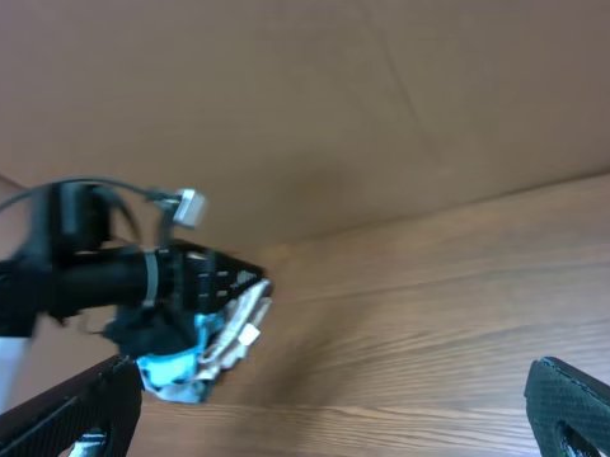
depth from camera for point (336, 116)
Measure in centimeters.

64.2 cm

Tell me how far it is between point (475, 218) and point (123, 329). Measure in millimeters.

687 mm

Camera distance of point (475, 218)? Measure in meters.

0.747 m

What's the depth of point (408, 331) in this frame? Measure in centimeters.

69.0 cm

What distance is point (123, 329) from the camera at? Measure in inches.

31.1 in

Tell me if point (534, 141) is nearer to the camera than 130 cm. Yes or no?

Yes

